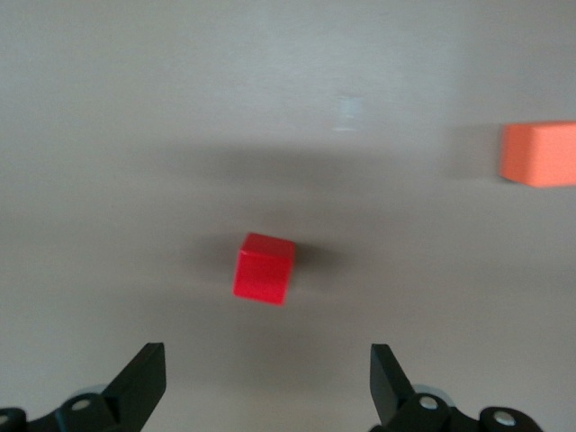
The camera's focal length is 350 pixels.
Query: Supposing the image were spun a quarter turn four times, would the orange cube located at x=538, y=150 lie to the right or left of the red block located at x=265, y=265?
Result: Right
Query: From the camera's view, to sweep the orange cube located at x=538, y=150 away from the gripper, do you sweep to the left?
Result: No
